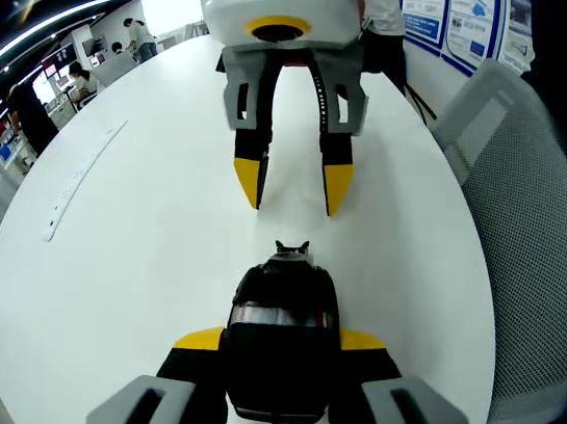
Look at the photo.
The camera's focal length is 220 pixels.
camera depth of the black tape measure seen at <283, 314>: 67 millimetres
farther from lens, the spot at pixel <464, 297> or the spot at pixel <361, 148>: the spot at pixel <361, 148>
3D distance between the black tape measure seen at <283, 314> and the spot at pixel <331, 217>: 132 millimetres
viewer distance to the spot at pixel <128, 122>: 349 millimetres
the spot at pixel <154, 193> depth value: 217 millimetres
